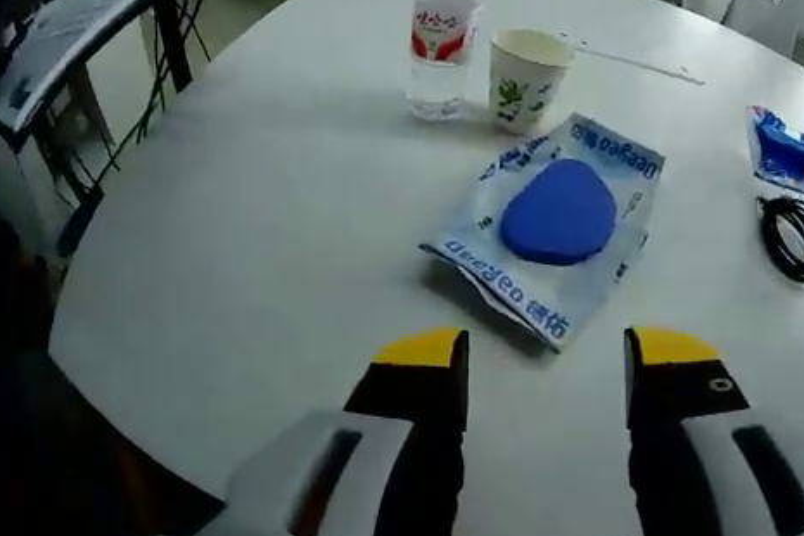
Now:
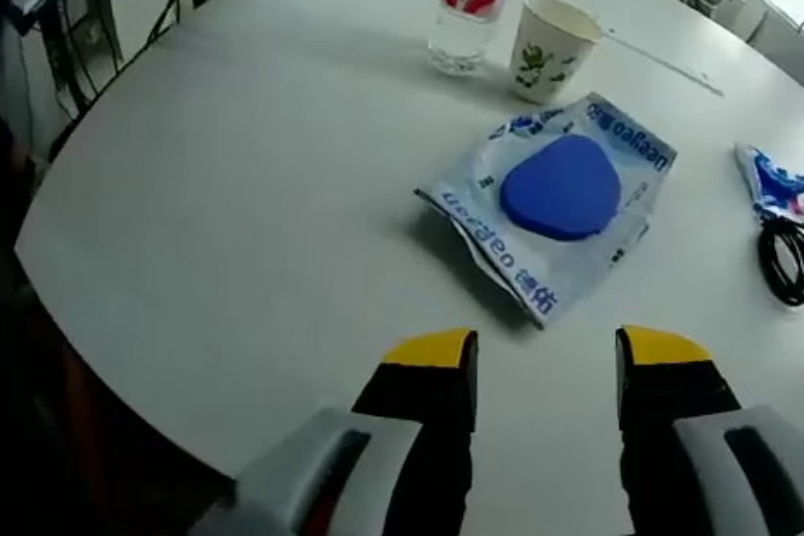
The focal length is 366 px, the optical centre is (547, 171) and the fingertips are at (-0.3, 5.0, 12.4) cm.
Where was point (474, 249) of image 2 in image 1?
[484, 291]
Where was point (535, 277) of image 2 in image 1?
[545, 305]
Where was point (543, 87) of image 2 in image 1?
[525, 118]
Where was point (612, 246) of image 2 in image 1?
[615, 261]
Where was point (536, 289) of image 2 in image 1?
[548, 317]
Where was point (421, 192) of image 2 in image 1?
[425, 246]
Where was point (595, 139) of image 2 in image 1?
[583, 159]
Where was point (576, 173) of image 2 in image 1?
[570, 197]
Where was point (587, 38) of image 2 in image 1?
[557, 65]
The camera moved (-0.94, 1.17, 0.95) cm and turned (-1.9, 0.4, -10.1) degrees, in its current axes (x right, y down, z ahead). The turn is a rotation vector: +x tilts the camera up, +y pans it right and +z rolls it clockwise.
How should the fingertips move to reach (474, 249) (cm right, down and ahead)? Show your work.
In image 1: (484, 291)
Lens distortion: too large to triangulate
Depth: about 18.4 cm
Right of the camera: about -3.8 cm
Down from the camera: about 4.1 cm
Offset = (right, down, depth) - fingertips = (-3.8, 4.1, 18.4) - (-0.3, 5.0, 12.4) = (-3.5, -0.9, 6.0) cm
If I closed now, would that point be between the fingertips? no
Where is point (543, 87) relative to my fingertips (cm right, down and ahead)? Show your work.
In image 1: (525, 118)
Lens distortion: too large to triangulate
Depth: about 31.0 cm
Right of the camera: about -0.3 cm
Down from the camera: about -7.3 cm
Offset = (right, down, depth) - fingertips = (-0.3, -7.3, 31.0) - (-0.3, 5.0, 12.4) = (0.0, -12.3, 18.6) cm
If I closed now, would that point be between the fingertips? no
